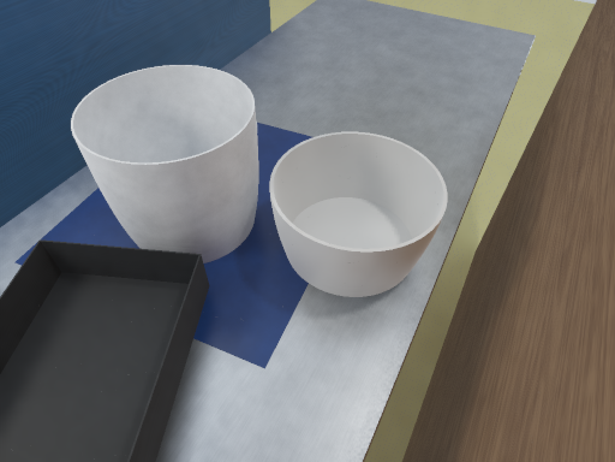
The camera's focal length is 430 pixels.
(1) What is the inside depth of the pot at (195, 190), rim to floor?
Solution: 8.2 inches
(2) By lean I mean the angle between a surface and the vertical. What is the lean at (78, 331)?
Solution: 90°
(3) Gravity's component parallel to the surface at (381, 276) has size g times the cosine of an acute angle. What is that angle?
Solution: 9°
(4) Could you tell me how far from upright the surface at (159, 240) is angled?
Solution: 6°
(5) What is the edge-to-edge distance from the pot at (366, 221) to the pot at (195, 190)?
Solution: 1.0 inches
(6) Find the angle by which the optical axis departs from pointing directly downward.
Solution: 42°
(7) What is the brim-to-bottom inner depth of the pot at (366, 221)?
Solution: 4.9 inches
